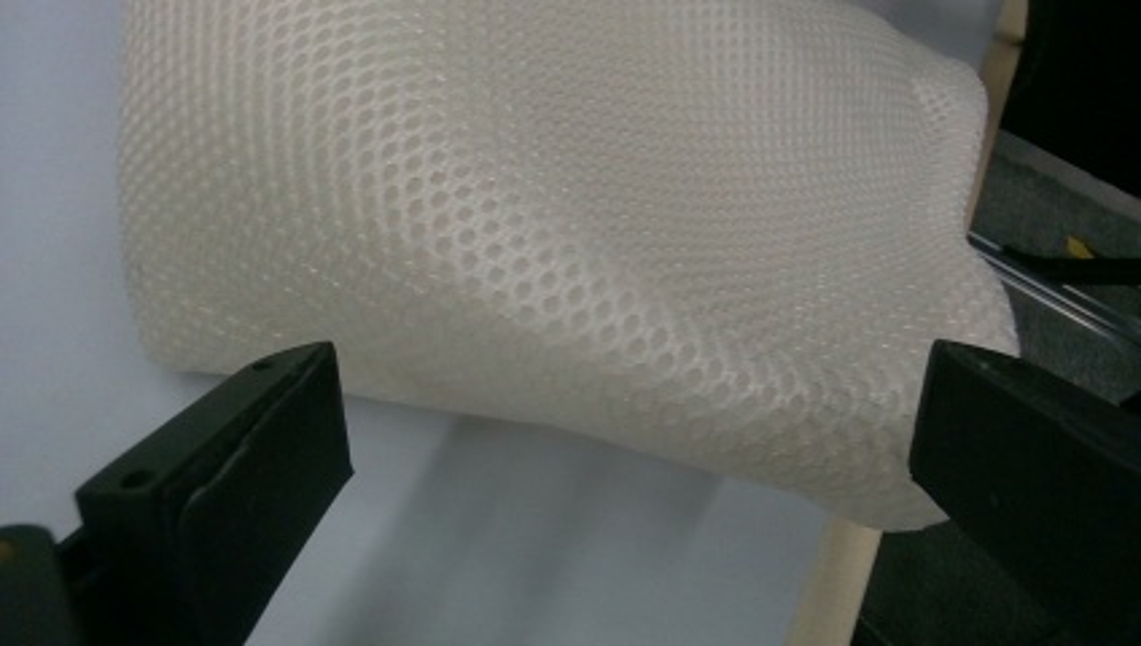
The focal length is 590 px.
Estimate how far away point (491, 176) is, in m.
0.115
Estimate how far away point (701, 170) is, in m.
0.158
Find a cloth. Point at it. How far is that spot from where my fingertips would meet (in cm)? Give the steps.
Where the fingertips would meet: pixel (620, 362), depth: about 11.4 cm
Cloth: pixel (566, 230), depth: about 11.7 cm
Ahead = object depth - fingertip depth = 11.7 - 11.4 = 0.3 cm
Right of the fingertips: about -1.0 cm
Down from the fingertips: about -2.6 cm
Distance = sqrt(ahead^2 + right^2 + down^2) = sqrt(0.3^2 + (-1.0)^2 + (-2.6)^2) = 2.8 cm
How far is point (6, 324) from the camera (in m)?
0.136
